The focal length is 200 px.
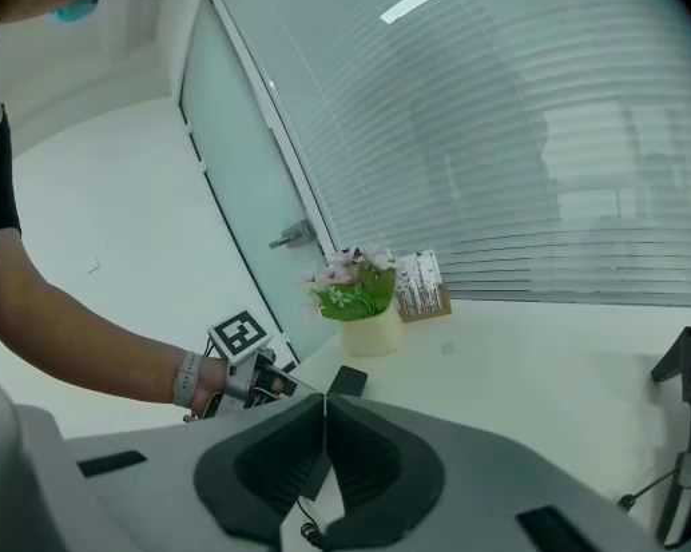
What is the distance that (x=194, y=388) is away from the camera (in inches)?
6.81

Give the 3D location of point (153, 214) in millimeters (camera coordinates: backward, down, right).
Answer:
(-914, -410, -1176)

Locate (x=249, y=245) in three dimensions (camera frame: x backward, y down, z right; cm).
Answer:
(-111.5, -19.0, -56.7)

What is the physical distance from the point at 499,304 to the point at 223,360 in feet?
1.588

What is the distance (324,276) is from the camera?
0.370 m

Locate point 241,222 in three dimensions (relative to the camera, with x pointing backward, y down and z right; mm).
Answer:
(-1046, -313, -586)

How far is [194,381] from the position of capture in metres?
0.176

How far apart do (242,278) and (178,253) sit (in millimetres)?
457

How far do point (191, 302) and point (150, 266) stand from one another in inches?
13.77

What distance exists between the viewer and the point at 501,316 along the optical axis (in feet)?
1.070

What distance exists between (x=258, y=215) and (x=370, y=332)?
0.783 meters

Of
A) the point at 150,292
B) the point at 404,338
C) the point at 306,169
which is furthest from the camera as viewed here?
the point at 150,292

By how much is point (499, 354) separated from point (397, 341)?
168 mm

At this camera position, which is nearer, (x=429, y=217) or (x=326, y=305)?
(x=326, y=305)

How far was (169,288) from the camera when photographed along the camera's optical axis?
0.979m

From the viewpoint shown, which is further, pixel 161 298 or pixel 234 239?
pixel 234 239

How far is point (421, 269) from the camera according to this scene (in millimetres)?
405

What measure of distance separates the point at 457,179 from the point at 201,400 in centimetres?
52.8

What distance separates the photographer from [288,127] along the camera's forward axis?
0.521m

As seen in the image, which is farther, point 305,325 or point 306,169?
point 305,325

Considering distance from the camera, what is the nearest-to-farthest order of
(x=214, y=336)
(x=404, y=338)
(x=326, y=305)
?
(x=214, y=336) < (x=326, y=305) < (x=404, y=338)

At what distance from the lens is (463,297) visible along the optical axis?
434 mm

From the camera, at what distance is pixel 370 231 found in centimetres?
53.0
